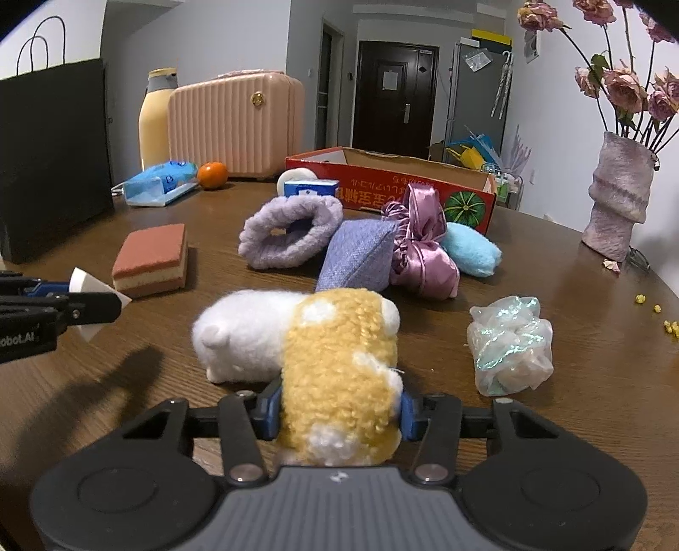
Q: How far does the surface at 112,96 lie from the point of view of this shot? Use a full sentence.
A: In camera coordinates, the surface at 112,96 has a depth of 265.4 cm.
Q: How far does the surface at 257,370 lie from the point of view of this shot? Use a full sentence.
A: In camera coordinates, the surface at 257,370 has a depth of 15.3 cm.
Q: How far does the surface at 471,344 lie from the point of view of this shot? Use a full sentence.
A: In camera coordinates, the surface at 471,344 has a depth of 18.7 cm.
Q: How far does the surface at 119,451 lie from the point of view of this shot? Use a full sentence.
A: In camera coordinates, the surface at 119,451 has a depth of 5.3 cm.
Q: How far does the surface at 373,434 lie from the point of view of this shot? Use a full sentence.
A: In camera coordinates, the surface at 373,434 has a depth of 10.5 cm.
